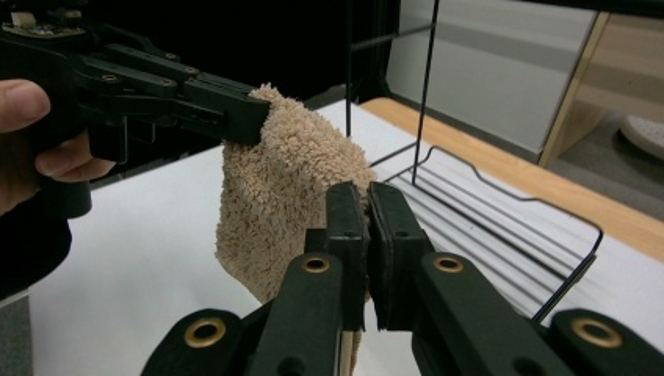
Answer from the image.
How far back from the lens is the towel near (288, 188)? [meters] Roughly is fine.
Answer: I'd estimate 0.16 meters.
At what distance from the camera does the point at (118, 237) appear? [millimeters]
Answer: Depth: 383 millimeters.
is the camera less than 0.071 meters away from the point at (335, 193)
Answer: No
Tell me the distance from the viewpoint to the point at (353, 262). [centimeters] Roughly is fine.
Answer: 8 centimeters, roughly.
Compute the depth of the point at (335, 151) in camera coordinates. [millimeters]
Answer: Roughly 153 millimeters.
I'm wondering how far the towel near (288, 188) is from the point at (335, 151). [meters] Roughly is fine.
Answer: Somewhere around 0.03 meters.
